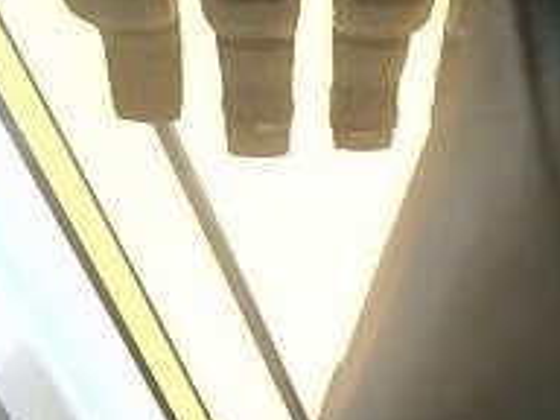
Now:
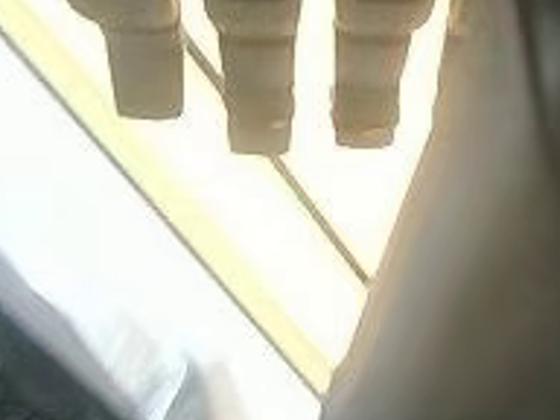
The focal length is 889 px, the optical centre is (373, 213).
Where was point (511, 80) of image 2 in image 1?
on the gripper
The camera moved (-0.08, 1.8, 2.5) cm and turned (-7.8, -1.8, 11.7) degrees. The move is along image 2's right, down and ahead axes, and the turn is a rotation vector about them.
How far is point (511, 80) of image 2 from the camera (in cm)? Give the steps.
Same point in image 1: it moves with the camera, so can't triangulate
Estimated depth ≈ 5.9 cm
